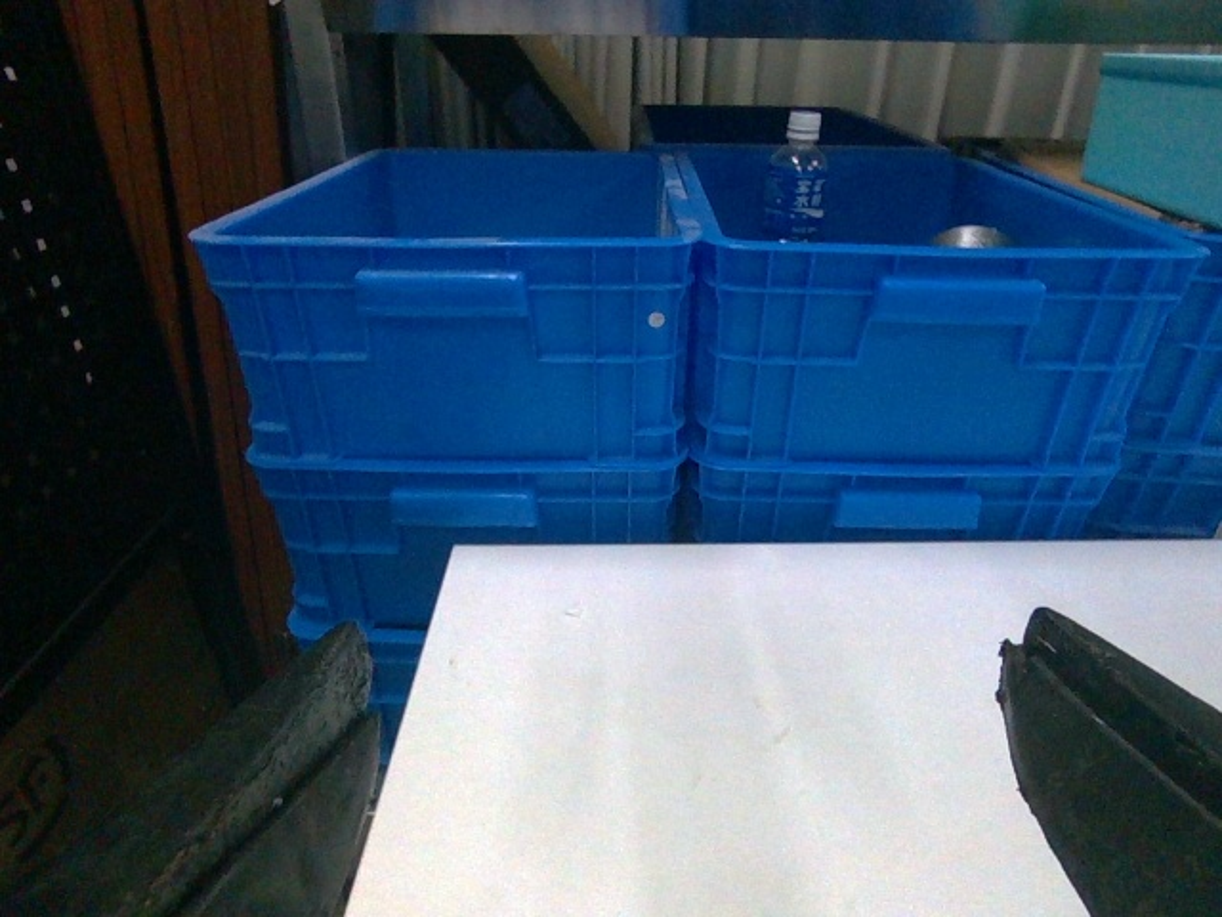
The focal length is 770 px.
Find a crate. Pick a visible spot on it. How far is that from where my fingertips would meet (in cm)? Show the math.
Where the fingertips would meet: at (694, 649), depth ≈ 10.0 cm
Crate: at (434, 304), depth ≈ 46.4 cm
Forward = object depth - fingertip depth = 46.4 - 10.0 = 36.4 cm
Right of the fingertips ≈ -12.5 cm
Down from the fingertips ≈ -12.6 cm
Straight-line distance = √(forward² + right² + down²) = √(36.4² + (-12.5)² + (-12.6)²) = 40.5 cm
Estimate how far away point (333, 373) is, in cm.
50.3
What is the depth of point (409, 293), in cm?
46.0
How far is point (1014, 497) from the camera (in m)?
0.564
